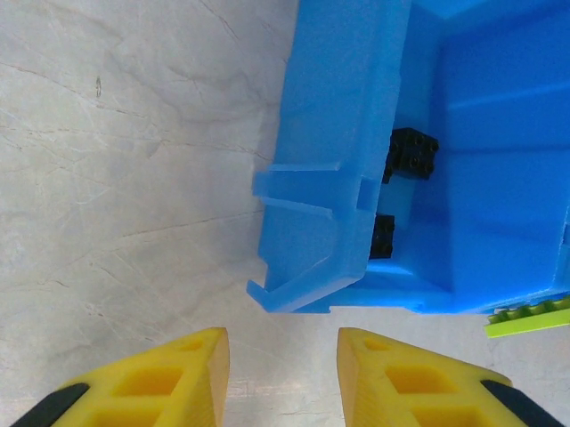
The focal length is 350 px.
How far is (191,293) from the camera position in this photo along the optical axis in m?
0.219

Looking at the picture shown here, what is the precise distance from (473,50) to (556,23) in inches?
2.04

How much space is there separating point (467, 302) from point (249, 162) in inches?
6.70

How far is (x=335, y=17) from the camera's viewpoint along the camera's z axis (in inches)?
6.73

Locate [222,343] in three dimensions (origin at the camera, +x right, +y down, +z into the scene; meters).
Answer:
(-0.014, 0.031, 0.084)

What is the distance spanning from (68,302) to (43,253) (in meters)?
0.030

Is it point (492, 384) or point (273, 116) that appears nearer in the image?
point (492, 384)

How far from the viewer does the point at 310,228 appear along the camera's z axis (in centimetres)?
16.2

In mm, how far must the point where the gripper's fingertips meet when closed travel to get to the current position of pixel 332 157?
87

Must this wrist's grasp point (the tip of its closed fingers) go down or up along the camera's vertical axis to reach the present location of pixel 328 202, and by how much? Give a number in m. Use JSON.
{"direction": "up", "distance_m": 0.040}

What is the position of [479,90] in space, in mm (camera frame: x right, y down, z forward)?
(140, -88, 244)

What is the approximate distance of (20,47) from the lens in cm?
16.9

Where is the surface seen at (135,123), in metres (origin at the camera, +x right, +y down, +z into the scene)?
(-0.081, -0.051, 0.195)

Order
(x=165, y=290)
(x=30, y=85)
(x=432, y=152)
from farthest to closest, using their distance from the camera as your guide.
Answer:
(x=432, y=152) > (x=165, y=290) > (x=30, y=85)

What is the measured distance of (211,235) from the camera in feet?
0.724

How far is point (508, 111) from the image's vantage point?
22.3 cm

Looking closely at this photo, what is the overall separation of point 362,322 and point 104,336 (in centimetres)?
18.8

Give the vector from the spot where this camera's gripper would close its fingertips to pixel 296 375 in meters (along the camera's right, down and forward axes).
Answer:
(0.011, 0.085, 0.167)

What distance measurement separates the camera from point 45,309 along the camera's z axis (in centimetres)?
18.6

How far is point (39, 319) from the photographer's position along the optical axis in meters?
0.185

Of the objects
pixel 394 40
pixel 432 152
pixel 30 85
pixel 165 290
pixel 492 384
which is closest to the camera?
pixel 492 384

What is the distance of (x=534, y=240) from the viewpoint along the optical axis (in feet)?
0.654

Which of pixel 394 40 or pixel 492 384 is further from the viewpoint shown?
pixel 394 40

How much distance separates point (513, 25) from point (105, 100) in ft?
0.854

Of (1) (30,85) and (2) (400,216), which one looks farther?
(2) (400,216)

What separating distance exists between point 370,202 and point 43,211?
16.5cm

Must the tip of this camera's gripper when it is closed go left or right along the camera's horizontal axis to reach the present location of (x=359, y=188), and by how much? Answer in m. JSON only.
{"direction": "right", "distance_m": 0.029}
